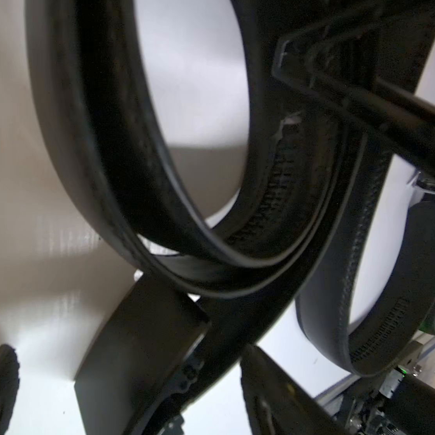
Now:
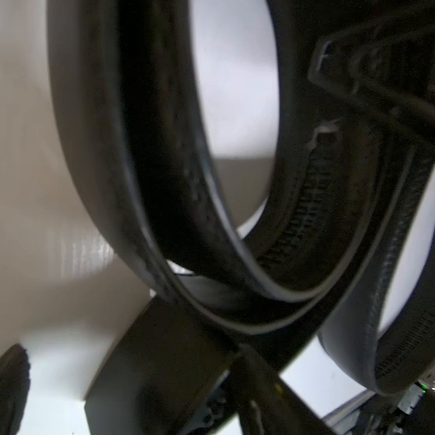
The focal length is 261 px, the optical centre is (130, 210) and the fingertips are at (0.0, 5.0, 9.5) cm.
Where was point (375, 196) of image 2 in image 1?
[333, 180]
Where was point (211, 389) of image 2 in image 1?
[186, 354]
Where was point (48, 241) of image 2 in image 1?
[36, 226]
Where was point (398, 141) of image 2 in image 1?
[352, 130]
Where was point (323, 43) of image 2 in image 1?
[283, 42]
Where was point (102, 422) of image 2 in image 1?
[91, 399]
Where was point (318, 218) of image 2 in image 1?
[284, 201]
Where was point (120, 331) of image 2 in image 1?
[108, 312]
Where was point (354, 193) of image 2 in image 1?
[315, 178]
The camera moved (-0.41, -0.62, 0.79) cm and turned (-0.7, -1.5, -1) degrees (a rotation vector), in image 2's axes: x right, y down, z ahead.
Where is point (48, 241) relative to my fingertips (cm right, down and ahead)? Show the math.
Same point in image 1: (36, 226)
Lens distortion: small, but non-square pixels can throw off triangulation
Depth by eye ≈ 8.8 cm
Right of the camera = (x − centre x) × depth ÷ focal length = (48 − 130) × 8.8 ÷ 261 = -2.8 cm
Down from the camera = (y − centre y) × depth ÷ focal length = (241 − 210) × 8.8 ÷ 261 = 1.0 cm
Offset = (right, down, depth) − fingertips = (-2.8, 1.0, 8.8) − (0.0, 5.0, 9.5) = (-2.8, -4.0, -0.7) cm
Between the fingers? no
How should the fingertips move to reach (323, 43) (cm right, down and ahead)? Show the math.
Same point in image 1: (283, 42)
Lens distortion: small
With the camera's turn undone = (283, 42) rotated by (0.7, 1.5, 1) degrees = (297, 38)
Shift in x = 297 − 323 = -26 px
Pixels from centre = 297 − 130 = 167 px
Depth = (focal length × move right − pixels from centre × move ahead) ÷ shift = (261 × (-0.41) − 167 × 0.79) ÷ (-26) = (-107.01 − 131.93) ÷ (-26) = -238.94 ÷ (-26) = 9.2 cm
Right of the camera ≈ 6.8 cm
Down from the camera ≈ -5.5 cm
Offset = (right, down, depth) − fingertips = (6.8, -5.5, 9.2) − (0.0, 5.0, 9.5) = (6.8, -10.5, -0.3) cm
Between the fingers? no
